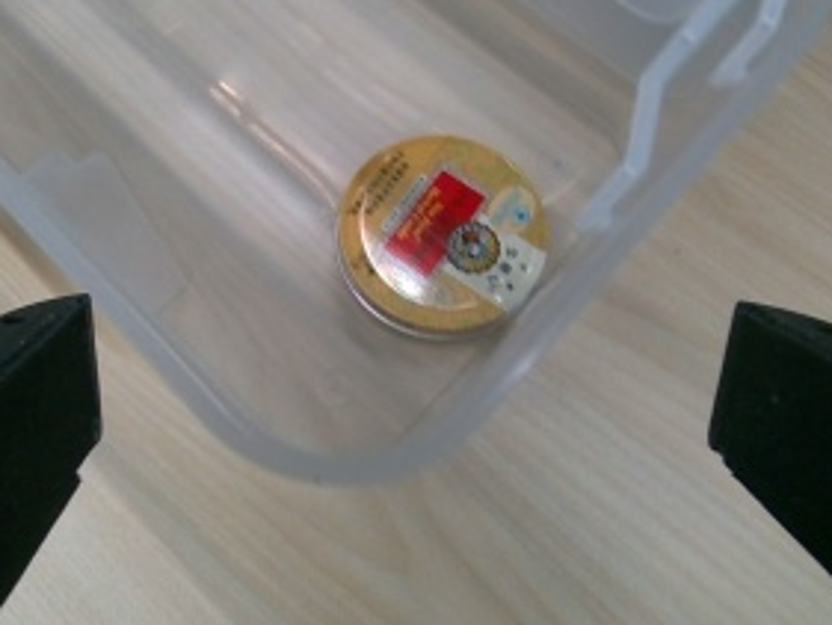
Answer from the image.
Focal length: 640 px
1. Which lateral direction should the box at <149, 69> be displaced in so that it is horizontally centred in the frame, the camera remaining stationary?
right
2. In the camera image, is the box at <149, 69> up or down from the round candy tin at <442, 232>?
up
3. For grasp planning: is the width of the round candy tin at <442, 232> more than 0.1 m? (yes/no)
no
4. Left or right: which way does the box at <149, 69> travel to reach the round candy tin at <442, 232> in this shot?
right
